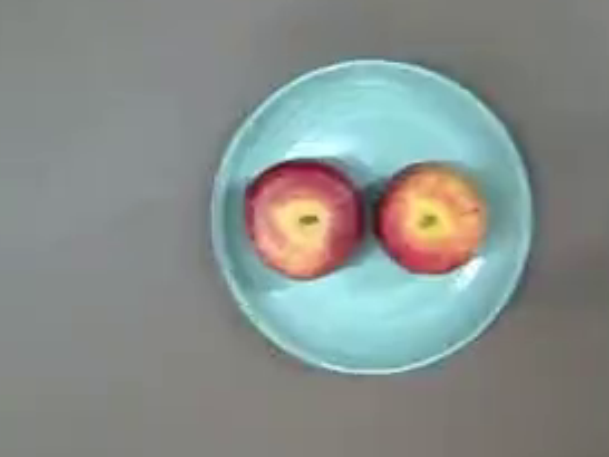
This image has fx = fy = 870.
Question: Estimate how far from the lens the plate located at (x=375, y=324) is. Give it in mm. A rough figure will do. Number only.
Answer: 568

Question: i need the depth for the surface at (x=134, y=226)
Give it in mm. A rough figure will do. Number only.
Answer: 590

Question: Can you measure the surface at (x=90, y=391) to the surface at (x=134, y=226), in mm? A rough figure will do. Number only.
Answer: 118

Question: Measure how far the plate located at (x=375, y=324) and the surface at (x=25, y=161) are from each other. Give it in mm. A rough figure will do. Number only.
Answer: 253

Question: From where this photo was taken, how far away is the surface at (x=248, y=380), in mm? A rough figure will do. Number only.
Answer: 592

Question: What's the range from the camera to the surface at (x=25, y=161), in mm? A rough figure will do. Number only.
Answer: 592

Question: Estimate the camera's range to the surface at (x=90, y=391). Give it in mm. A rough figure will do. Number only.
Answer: 602

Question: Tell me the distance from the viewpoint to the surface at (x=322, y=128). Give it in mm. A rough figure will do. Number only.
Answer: 561

